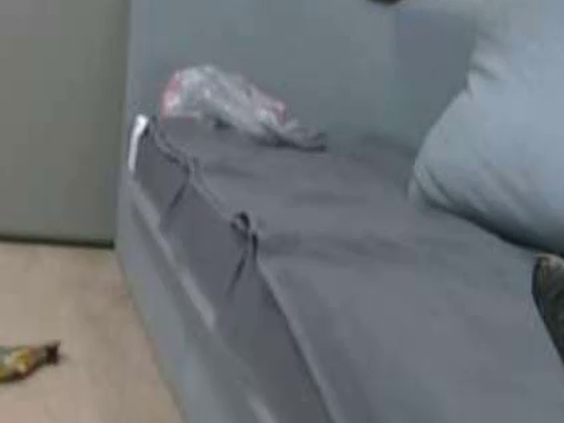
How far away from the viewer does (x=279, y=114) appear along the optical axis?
4.475 ft

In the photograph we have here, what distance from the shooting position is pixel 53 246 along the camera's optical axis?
1496 mm

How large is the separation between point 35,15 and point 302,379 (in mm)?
1151

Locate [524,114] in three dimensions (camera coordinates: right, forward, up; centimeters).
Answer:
(33.4, 98.2, 10.0)

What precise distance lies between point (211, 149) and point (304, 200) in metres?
0.269

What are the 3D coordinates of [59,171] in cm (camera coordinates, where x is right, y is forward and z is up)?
(-53.5, 152.7, 7.4)

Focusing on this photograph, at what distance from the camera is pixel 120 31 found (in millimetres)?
1522

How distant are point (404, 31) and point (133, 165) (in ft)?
2.333

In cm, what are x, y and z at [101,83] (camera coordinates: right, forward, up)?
(-43.0, 152.7, 22.7)

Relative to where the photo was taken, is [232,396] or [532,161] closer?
[232,396]

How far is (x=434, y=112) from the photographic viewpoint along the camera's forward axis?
4.892 ft

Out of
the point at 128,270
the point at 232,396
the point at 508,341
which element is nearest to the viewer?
the point at 508,341

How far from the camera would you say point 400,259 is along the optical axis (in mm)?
698

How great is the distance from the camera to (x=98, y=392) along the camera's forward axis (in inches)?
37.92

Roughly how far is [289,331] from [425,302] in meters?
0.119

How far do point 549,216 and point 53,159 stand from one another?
1084 mm

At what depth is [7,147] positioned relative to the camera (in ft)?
4.832

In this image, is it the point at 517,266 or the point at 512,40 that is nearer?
the point at 517,266

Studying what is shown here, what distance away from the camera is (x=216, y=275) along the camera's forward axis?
755 mm

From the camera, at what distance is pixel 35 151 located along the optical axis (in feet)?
4.919

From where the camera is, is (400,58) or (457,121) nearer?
(457,121)

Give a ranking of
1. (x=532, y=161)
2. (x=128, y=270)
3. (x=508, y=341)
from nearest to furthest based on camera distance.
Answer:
(x=508, y=341) < (x=532, y=161) < (x=128, y=270)

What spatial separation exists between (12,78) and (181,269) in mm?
777
